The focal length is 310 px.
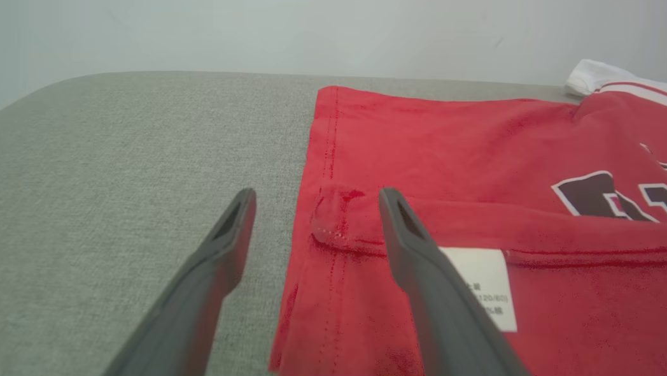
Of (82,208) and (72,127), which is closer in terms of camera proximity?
(82,208)

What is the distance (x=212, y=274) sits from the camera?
0.07 m

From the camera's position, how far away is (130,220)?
6.15 inches

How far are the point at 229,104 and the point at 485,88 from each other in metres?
0.26

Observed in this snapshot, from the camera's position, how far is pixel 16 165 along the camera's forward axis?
192mm

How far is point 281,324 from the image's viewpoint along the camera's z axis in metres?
0.12

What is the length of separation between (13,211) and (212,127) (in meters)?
0.13

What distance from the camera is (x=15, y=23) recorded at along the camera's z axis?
43.3cm

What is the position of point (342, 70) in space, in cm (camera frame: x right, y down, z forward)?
(1.4, -19.0, 50.1)

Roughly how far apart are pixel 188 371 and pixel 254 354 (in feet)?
0.20

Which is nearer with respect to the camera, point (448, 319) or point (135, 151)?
point (448, 319)

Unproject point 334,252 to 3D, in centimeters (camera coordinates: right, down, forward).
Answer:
(0.0, 3.0, 14.4)

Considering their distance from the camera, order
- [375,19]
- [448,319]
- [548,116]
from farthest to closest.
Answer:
[375,19] → [548,116] → [448,319]

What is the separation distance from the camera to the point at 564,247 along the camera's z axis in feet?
0.49

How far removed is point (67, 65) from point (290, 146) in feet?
1.74

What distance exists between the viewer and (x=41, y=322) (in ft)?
0.38

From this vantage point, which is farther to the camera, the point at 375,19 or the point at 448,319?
the point at 375,19

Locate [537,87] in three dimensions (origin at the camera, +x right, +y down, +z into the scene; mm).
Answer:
(227, -112, 350)

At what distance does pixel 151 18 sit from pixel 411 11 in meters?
0.39

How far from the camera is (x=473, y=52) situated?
1.601ft

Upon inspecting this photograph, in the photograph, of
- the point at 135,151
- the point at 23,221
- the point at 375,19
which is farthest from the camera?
the point at 375,19

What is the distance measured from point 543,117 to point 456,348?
0.26 m

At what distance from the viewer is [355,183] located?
7.23 inches
